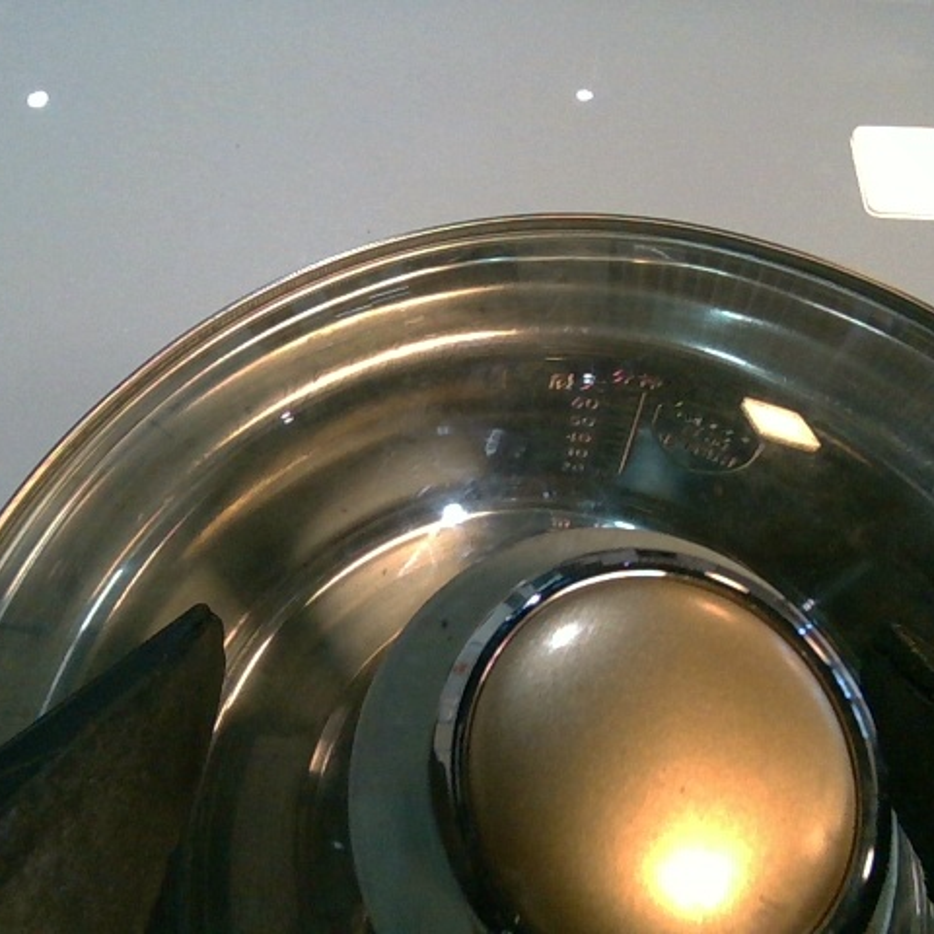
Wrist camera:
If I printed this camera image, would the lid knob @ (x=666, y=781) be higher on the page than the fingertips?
No.
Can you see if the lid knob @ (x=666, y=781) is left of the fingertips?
No.
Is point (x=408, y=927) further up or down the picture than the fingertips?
Down.
